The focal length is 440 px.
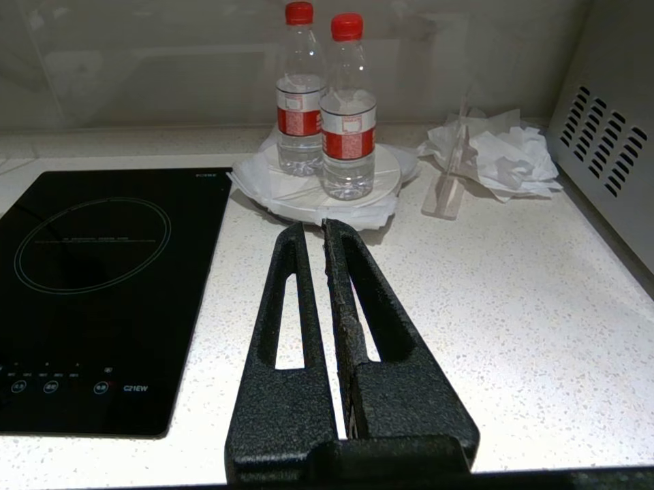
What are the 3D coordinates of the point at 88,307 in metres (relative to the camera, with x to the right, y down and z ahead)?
(-0.254, 0.067, 0.441)

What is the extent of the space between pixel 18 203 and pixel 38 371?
32.6cm

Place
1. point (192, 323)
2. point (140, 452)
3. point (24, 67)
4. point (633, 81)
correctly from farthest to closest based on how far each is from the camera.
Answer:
point (24, 67), point (633, 81), point (192, 323), point (140, 452)

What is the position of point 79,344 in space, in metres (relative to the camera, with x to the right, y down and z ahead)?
(-0.243, 0.097, 0.405)

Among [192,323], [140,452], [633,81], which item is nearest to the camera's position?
[140,452]

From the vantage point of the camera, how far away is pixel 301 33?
504 millimetres

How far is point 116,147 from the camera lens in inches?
27.20

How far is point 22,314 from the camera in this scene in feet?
1.415

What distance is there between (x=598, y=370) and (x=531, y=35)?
0.458 metres

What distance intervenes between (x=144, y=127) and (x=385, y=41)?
1.307 ft

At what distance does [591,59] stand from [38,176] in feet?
2.595

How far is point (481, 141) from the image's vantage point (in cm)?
63.1

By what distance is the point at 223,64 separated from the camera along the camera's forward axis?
63.4 centimetres

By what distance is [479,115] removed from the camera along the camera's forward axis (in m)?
0.695

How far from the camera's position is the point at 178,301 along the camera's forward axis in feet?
1.484

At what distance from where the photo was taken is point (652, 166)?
1.569 feet

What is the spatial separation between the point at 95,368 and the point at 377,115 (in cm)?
53.1

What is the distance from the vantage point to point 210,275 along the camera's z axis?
0.488 m

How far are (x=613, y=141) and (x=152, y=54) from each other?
61.0 cm

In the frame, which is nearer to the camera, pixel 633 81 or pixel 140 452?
pixel 140 452

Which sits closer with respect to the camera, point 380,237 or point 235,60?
point 380,237

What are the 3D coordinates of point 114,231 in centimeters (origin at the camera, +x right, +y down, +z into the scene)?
(-27.5, -1.7, 53.9)

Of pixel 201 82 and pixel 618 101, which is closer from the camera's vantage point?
pixel 618 101
